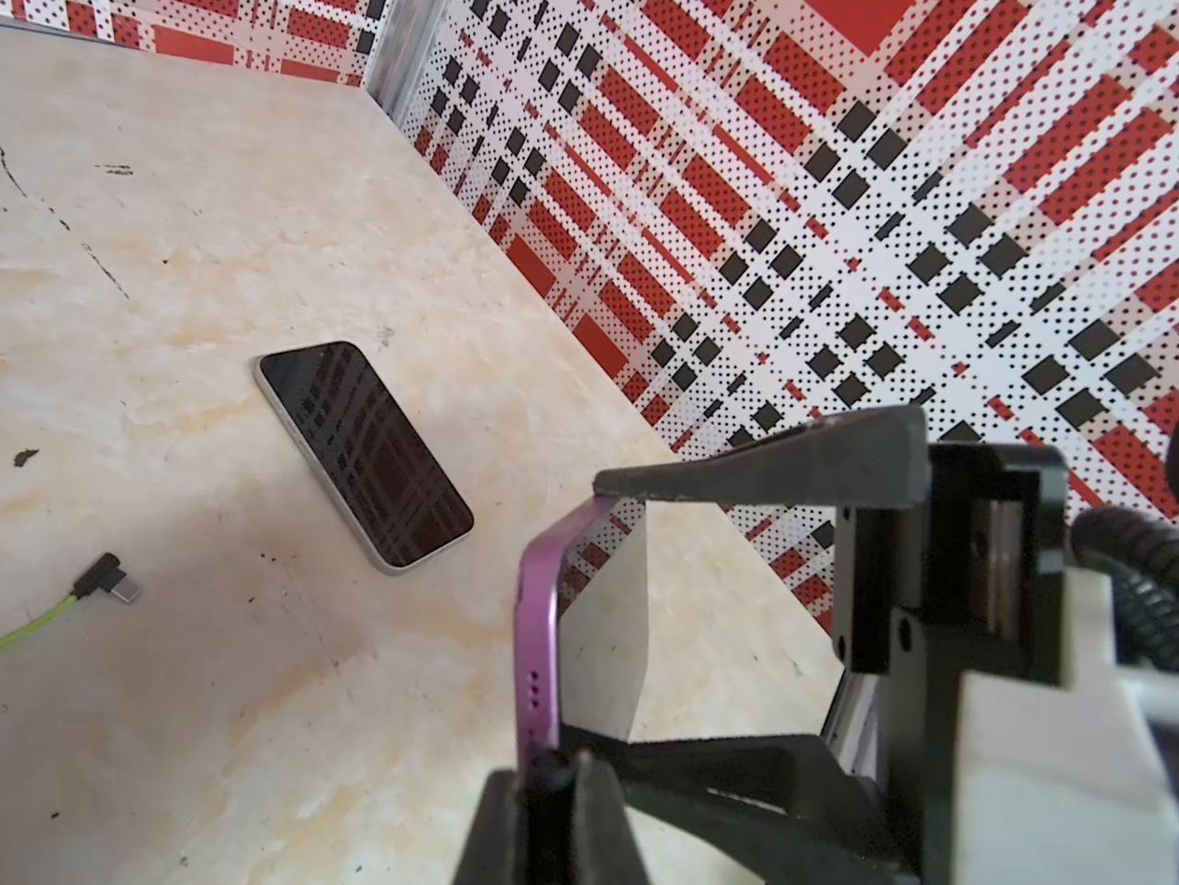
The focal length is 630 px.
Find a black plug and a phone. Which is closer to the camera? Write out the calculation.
Black plug: at (108, 578), depth ≈ 26.5 cm
Phone: at (407, 512), depth ≈ 36.4 cm
Depths: 26.5 < 36.4
Closer to the camera: black plug
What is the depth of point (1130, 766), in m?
0.074
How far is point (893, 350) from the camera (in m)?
0.505
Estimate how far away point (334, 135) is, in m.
0.587
